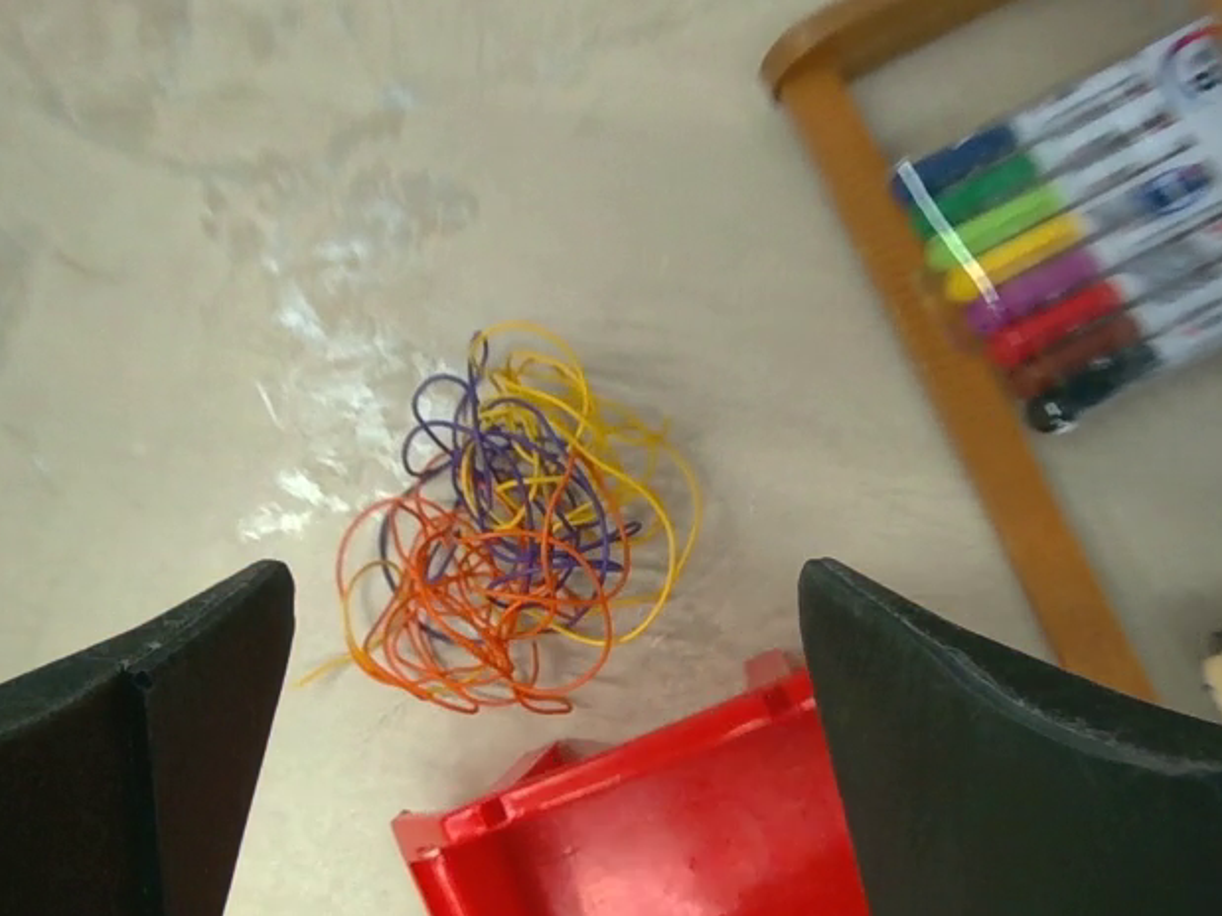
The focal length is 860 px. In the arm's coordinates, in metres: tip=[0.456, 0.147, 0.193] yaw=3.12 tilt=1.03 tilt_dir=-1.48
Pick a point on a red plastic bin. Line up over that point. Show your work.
Red plastic bin: at (662, 839)
Spot straight below the gripper: (643, 584)
Error right in the picture ≈ 0.005 m
Error up in the picture ≈ -0.094 m
Picture right, in the arm's axes = (cos(yaw), sin(yaw)) = (cos(3.12), sin(3.12)) = (-1.000, 0.022)
Picture up, in the arm's axes = (-sin(yaw), cos(yaw)) = (-0.022, -1.000)
Move = error right × picture right + error up × picture up = 0.005 × (-1.000, 0.022) + (-0.094) × (-0.022, -1.000) = (-0.003, 0.094) m
Goal = tip + move = (0.456, 0.147) + (-0.003, 0.094) = (0.453, 0.241) m
Distance to move = √((-0.003)² + 0.094²) = 0.094 m
Lined up before the move (within 0.02 m)? 0.094 ≥ 0.02, so no
